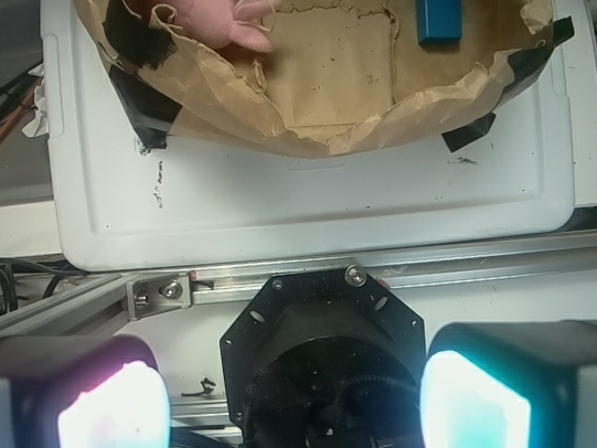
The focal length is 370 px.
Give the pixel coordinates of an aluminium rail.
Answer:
[496,258]

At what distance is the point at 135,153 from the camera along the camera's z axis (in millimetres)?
296

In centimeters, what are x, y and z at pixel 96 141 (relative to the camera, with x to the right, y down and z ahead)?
(-17.0, -7.0, 29.6)

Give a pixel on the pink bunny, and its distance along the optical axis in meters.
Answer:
(209, 13), 0.263 meters

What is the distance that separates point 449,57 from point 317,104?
0.11 meters

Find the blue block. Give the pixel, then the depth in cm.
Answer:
(439,2), 27.4 cm

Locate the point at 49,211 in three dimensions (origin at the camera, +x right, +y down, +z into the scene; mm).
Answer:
(-243, -13, 334)

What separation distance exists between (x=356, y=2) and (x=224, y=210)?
0.650 ft

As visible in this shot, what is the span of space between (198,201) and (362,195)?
5.30 inches

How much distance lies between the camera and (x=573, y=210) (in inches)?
11.86

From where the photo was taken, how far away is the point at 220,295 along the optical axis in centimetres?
30.0

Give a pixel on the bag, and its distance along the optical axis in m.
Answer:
(308, 115), 0.288 m

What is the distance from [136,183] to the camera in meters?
0.30

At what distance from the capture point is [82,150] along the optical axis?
0.29 metres

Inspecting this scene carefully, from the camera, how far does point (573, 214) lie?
306 mm

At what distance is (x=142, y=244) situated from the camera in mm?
296

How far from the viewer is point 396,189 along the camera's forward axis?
0.30 meters

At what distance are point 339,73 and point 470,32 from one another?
102 millimetres
